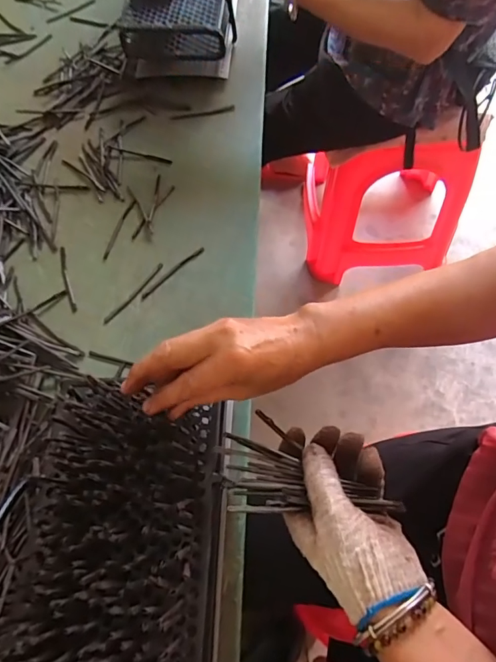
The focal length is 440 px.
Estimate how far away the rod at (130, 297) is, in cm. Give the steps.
Opposite edges: (163, 264), (104, 324)
True size ≈ 10.1 cm
Apparent size = sqrt((163 - 104)^2 + (324 - 264)^2) = 84 px
Depth = focal length * true size / apparent size = 440 * 10.1 / 84 = 52.9 cm
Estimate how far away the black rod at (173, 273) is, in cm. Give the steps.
Opposite edges: (140, 298), (203, 247)
True size ≈ 9.9 cm
Apparent size = sqrt((203 - 140)^2 + (298 - 247)^2) = 81 px
Depth = focal length * true size / apparent size = 440 * 9.9 / 81 = 53.8 cm
